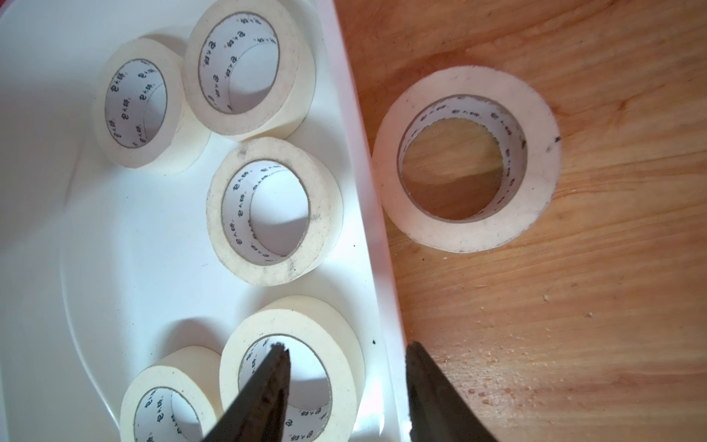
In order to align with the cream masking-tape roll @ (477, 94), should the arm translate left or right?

right

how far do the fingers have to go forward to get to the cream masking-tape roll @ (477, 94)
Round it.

12cm

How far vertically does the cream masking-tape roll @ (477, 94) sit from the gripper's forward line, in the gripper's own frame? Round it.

8cm up

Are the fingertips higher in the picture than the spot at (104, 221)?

no

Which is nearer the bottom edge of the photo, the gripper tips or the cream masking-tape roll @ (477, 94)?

the gripper tips

